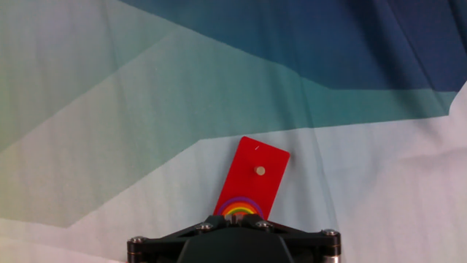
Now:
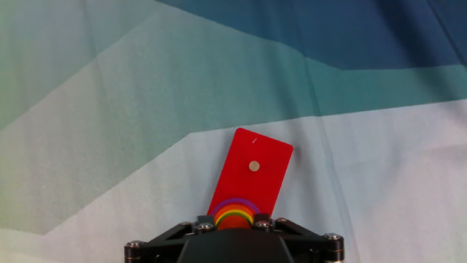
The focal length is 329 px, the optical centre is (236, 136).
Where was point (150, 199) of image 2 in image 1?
[164, 197]
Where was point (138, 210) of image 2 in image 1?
[152, 206]
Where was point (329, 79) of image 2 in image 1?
[321, 97]
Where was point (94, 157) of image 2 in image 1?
[114, 159]
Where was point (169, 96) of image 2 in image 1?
[182, 106]
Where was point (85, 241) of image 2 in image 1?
[104, 234]
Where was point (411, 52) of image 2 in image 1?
[390, 76]
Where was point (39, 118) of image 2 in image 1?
[63, 123]
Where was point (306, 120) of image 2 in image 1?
[301, 131]
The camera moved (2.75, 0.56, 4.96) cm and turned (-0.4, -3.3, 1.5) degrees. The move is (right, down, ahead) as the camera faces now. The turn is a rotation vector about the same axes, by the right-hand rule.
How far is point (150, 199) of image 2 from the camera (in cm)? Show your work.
Match in image 1: (164, 197)
Lens distortion: small
Without the rotation = (164, 197) rotated by (0.4, 3.3, -1.5) degrees = (185, 196)
Parallax in x = 185 - 150 = 35 px
Pixels from centre = 185 - 236 = -51 px
Depth = (focal length * move right - pixels from centre * move ahead) / parallax = (329 * 2.75 - (-51) * 4.96) / 35 = (904.75 - (-252.96)) / 35 = 1157.71 / 35 = 33.1 cm
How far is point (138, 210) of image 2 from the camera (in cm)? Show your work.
Match in image 1: (152, 206)
Lens distortion: small
Without the rotation = (152, 206) rotated by (0.4, 3.3, -1.5) degrees = (174, 205)
Parallax in x = 174 - 138 = 36 px
Pixels from centre = 174 - 236 = -62 px
Depth = (focal length * move right - pixels from centre * move ahead) / parallax = (329 * 2.75 - (-62) * 4.96) / 36 = (904.75 - (-307.52)) / 36 = 1212.27 / 36 = 33.7 cm
